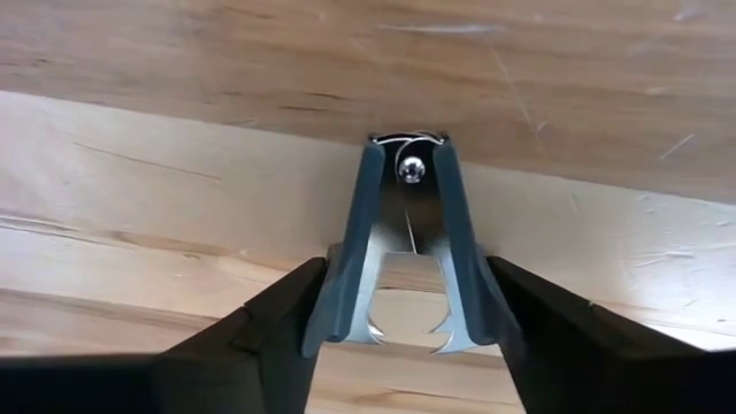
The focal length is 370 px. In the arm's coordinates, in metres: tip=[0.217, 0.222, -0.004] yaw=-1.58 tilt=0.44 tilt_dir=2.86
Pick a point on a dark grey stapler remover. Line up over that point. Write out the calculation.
Dark grey stapler remover: pixel (405, 219)
Where the gripper would land: (411, 271)
Gap right in the picture ≈ -0.003 m
Gap up in the picture ≈ 0.029 m
Picture right, in the arm's axes = (cos(yaw), sin(yaw)) = (cos(-1.58), sin(-1.58)) = (-0.009, -1.000)
Picture up, in the arm's axes = (-sin(yaw), cos(yaw)) = (1.000, -0.009)
Move = gap right · picture right + gap up · picture up = -0.003 · (-0.009, -1.000) + 0.029 · (1.000, -0.009) = (0.029, 0.003) m
Goal = tip + move = (0.217, 0.222) + (0.029, 0.003) = (0.246, 0.225) m
Distance to move = √(0.029² + 0.003²) = 0.029 m
Lined up before moving (within 0.02 m)? 0.029 ≥ 0.02, so no
